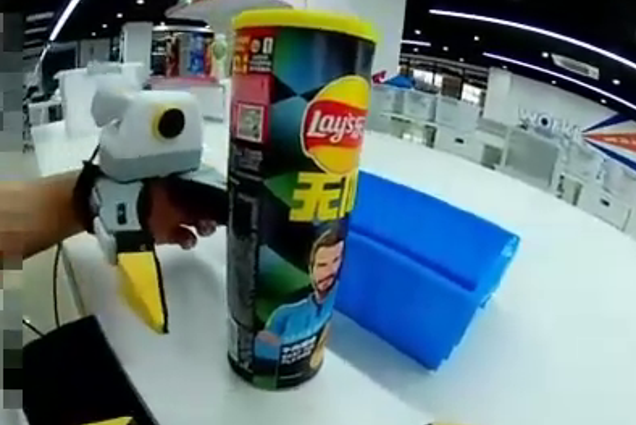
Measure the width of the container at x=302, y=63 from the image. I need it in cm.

About 5.8 centimetres.

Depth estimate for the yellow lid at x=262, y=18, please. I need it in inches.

Its depth is about 4.3 inches.

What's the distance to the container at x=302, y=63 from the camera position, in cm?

Roughly 11.7 centimetres.

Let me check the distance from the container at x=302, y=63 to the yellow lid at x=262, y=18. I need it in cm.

That's roughly 2.6 centimetres.

